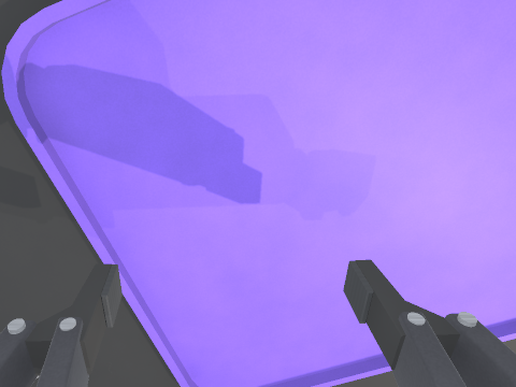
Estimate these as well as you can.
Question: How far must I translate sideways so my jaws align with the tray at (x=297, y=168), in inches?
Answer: Right by 1.2 in

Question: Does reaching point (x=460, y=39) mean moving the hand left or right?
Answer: Right

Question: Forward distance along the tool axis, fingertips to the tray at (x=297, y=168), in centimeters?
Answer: ~4.2 cm

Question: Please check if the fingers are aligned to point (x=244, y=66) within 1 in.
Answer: No

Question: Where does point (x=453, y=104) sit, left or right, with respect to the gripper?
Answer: Right

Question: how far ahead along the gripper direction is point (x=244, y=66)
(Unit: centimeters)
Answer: ~4.0 cm

